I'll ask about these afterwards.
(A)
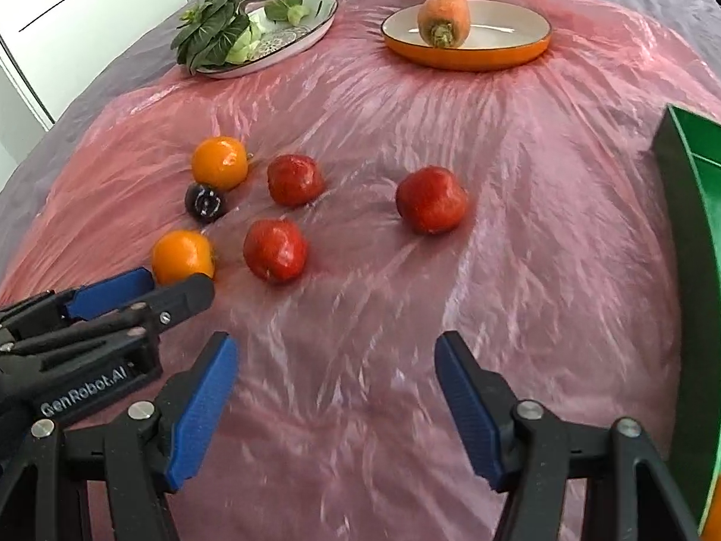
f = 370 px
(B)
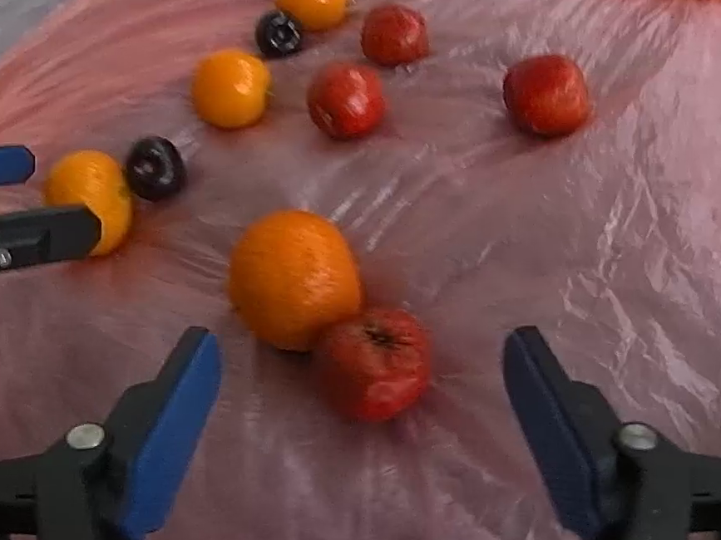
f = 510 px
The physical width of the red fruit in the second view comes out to 3.1 cm.
